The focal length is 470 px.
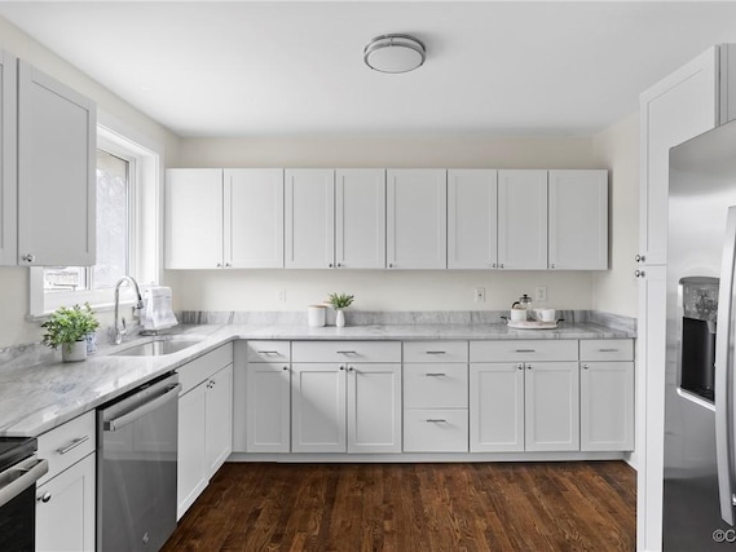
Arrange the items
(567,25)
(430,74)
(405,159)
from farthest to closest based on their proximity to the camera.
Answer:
(405,159)
(430,74)
(567,25)

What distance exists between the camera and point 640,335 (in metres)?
1.99

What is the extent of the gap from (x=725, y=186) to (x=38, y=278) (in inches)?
110

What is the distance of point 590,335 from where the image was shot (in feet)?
10.6

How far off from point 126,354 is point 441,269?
2.24 metres

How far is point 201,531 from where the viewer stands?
8.05 ft

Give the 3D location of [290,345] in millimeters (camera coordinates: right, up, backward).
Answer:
(-540, -488, -3279)

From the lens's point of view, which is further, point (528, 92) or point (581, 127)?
point (581, 127)

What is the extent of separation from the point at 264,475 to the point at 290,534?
2.61 feet

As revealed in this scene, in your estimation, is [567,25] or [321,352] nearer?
[567,25]

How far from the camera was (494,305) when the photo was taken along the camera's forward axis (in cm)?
386

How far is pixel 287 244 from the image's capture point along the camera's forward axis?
11.8ft

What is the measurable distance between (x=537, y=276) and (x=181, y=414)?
2.84 m

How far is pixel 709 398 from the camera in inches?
52.7

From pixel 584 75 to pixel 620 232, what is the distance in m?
1.31

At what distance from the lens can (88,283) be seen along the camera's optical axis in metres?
2.88

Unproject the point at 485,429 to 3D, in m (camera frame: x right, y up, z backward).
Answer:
(0.82, -1.08, -3.25)

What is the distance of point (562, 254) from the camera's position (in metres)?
3.55

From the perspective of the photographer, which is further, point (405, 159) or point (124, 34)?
point (405, 159)

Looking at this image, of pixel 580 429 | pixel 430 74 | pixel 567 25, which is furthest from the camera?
pixel 580 429

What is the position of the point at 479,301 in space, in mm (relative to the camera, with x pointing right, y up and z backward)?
(923, -215, -3852)

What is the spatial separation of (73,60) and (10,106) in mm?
1021

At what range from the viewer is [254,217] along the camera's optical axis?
3601 millimetres
